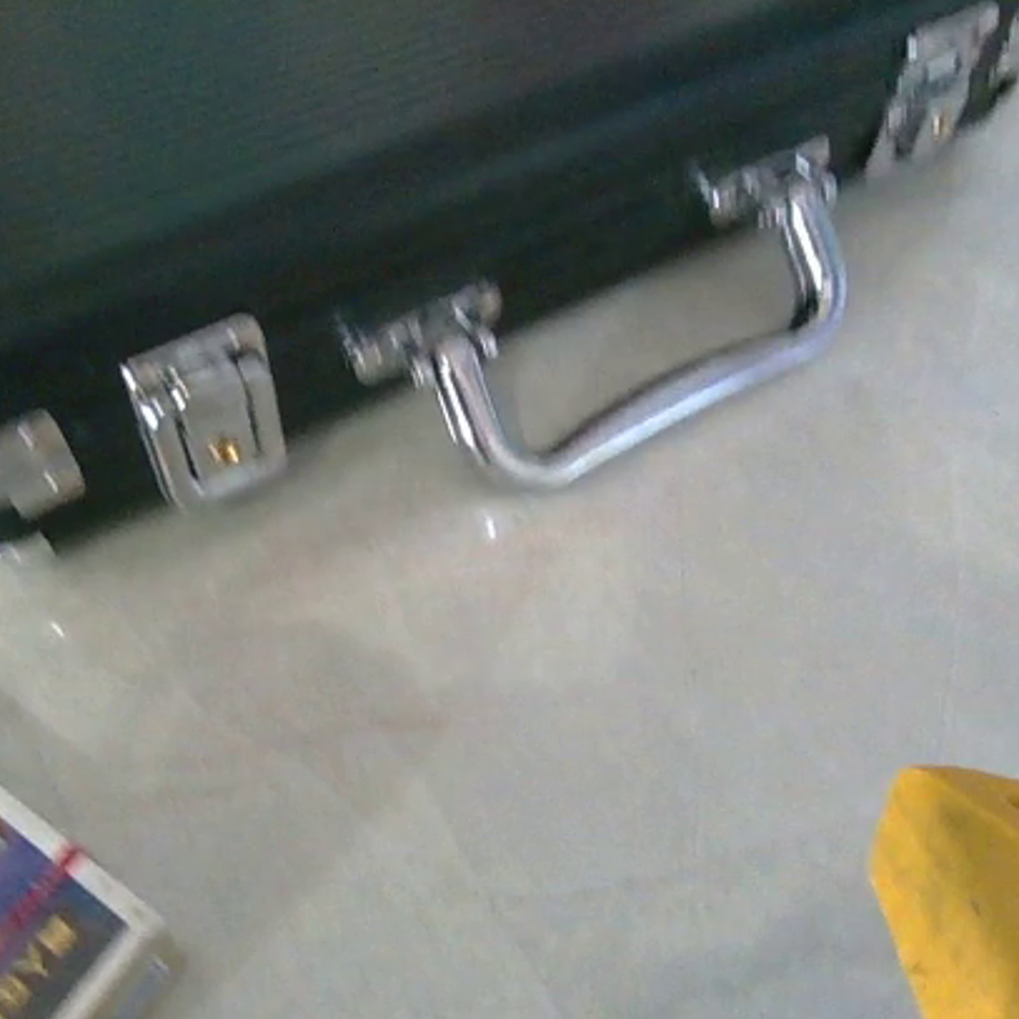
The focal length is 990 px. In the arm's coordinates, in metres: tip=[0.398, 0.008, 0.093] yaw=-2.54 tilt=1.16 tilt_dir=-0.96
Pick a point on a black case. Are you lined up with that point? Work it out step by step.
Black case: at (264, 108)
Where the gripper would land if lowered straight down: (400, 1015)
Gap right in the image ≈ -0.023 m
Gap up in the image ≈ 0.149 m
Image right, in the arm's axes = (cos(yaw), sin(yaw)) = (cos(-2.54), sin(-2.54)) = (-0.824, -0.566)
Image up, in the arm's axes = (-sin(yaw), cos(yaw)) = (0.566, -0.824)
Move = gap right × image right + gap up × image up = -0.023 × (-0.824, -0.566) + 0.149 × (0.566, -0.824) = (0.103, -0.110) m
New position = tip + move = (0.398, 0.008) + (0.103, -0.110) = (0.501, -0.102) m
Length of the move = √(0.103² + (-0.110)²) = 0.151 m
Lined up (within 0.02 m)? 0.151 ≥ 0.02, so no
